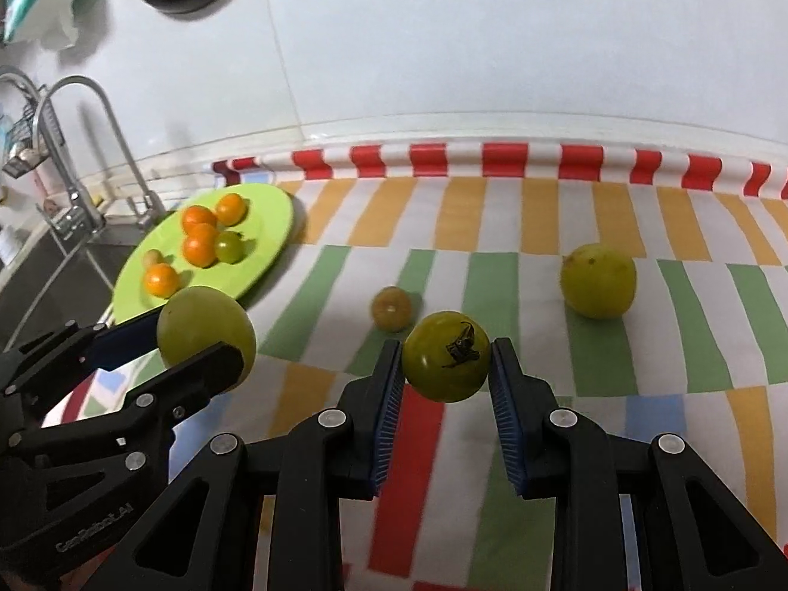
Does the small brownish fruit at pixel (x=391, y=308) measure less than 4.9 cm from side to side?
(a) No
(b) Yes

(b) Yes

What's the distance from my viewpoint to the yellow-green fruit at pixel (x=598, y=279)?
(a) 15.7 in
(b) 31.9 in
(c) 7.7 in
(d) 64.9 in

(c) 7.7 in

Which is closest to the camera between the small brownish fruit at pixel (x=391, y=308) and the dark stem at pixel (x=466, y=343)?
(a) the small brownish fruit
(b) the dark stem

(b) the dark stem

